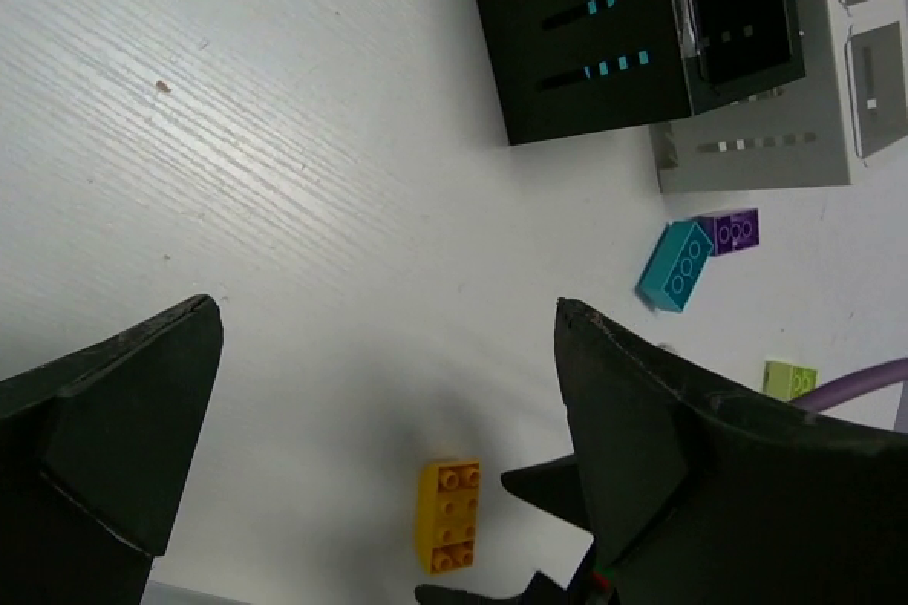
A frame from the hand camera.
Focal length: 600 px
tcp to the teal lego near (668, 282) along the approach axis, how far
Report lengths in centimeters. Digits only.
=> 17.9
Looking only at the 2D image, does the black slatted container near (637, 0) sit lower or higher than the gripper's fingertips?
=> higher
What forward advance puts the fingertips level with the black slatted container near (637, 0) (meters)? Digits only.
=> 0.185
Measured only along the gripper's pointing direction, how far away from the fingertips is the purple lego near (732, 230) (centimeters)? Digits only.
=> 23.7
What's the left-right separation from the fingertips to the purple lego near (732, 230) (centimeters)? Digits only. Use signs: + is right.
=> 27.0
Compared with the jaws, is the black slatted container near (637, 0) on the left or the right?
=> right
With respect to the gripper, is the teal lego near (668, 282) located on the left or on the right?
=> right
